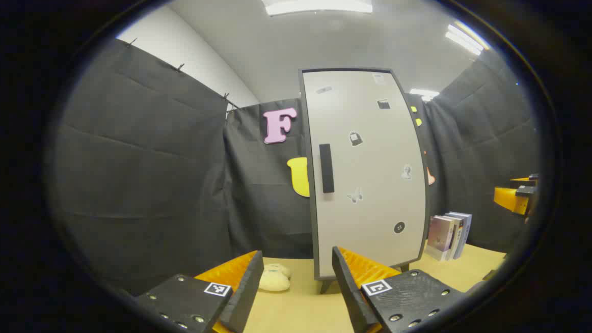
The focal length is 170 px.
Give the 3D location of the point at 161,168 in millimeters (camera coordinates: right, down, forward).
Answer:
(-727, 16, 662)

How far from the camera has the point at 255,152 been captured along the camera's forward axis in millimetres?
1167

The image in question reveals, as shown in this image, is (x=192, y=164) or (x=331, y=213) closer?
(x=331, y=213)

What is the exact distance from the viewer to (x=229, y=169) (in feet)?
3.801

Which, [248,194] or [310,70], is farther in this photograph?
[248,194]

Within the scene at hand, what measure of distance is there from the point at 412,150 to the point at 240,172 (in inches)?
41.48

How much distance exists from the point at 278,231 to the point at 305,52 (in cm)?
268.6

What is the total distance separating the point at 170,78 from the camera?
2.349 ft

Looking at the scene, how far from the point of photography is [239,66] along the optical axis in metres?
2.209

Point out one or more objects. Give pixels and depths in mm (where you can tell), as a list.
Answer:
- table [294, 310]
- cabinet door [368, 173]: 522 mm

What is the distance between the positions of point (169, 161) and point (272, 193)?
714 mm

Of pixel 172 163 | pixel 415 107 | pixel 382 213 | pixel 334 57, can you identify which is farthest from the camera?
pixel 334 57

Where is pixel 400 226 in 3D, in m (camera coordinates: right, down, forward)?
(0.383, 0.252, 0.473)

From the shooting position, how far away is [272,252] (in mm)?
1028

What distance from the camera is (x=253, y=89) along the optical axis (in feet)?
9.688

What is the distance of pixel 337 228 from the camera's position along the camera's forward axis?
1.657 feet

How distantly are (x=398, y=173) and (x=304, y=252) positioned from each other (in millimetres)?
902

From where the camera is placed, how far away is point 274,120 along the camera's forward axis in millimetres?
1226
